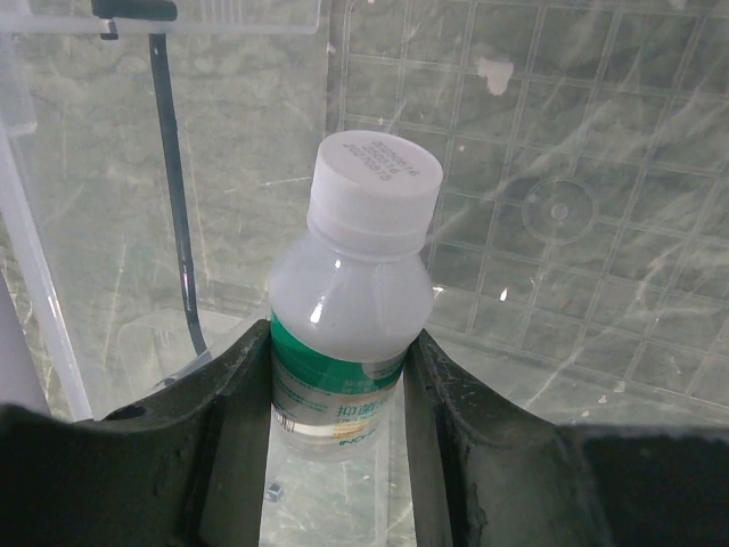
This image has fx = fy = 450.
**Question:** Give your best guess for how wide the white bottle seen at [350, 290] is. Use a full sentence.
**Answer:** In reality, the white bottle seen at [350, 290] is 0.042 meters wide.

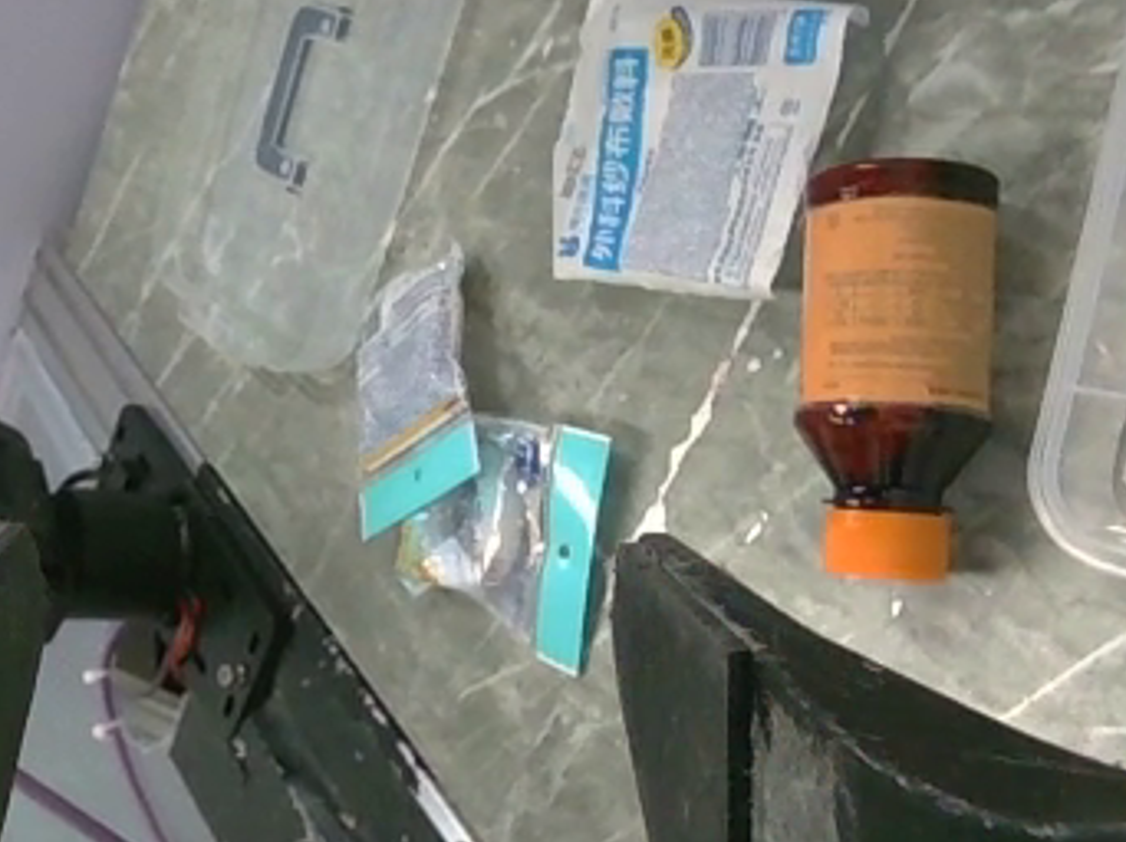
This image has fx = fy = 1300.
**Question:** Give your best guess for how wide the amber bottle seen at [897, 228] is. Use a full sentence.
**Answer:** In reality, the amber bottle seen at [897, 228] is 0.042 meters wide.

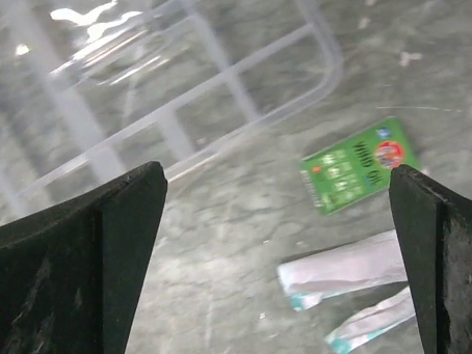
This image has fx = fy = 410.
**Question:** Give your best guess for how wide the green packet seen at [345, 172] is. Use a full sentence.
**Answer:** In reality, the green packet seen at [345, 172] is 0.033 meters wide.

